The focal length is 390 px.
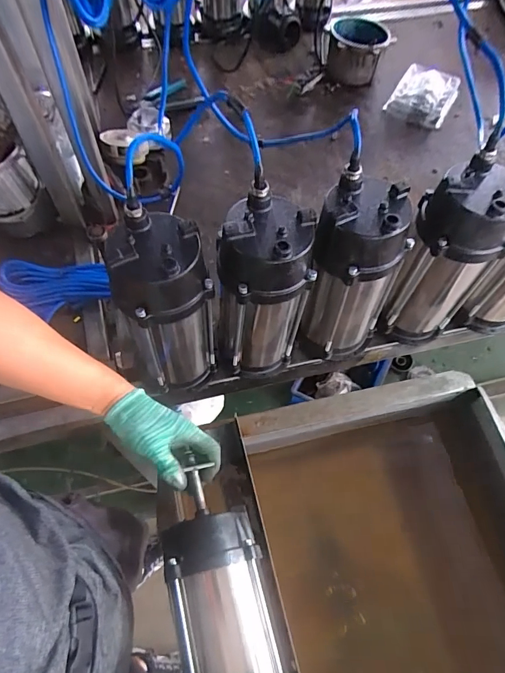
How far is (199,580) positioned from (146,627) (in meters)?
0.88

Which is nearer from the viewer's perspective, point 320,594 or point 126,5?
point 320,594

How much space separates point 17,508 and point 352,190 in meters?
0.53

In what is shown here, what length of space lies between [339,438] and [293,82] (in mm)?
854

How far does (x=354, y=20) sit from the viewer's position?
44.69 inches

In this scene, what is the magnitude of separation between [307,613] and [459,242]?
2.131 feet

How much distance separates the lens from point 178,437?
1.557 feet

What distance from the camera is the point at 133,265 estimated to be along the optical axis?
1.553 feet

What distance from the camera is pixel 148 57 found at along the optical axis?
1148mm

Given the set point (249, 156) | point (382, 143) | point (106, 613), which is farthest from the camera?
point (382, 143)

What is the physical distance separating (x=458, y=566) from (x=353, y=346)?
1.521 feet

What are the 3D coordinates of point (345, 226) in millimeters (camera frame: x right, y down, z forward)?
(113, -120, 520)

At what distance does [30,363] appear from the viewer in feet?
1.38

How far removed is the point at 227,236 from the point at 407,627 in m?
0.73

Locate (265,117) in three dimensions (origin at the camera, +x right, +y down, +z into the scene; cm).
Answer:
(2.9, -48.4, 107.5)

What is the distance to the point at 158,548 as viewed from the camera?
3.582 ft

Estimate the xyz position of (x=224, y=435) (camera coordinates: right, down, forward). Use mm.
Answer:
(-46, 170, 612)

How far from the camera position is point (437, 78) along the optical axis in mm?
1095

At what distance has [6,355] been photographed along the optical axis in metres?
0.41

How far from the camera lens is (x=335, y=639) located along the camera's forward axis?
60.2cm

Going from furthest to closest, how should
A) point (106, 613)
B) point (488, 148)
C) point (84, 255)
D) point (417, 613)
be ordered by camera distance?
point (84, 255), point (417, 613), point (488, 148), point (106, 613)

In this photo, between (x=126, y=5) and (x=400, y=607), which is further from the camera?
(x=126, y=5)

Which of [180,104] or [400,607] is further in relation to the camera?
[180,104]
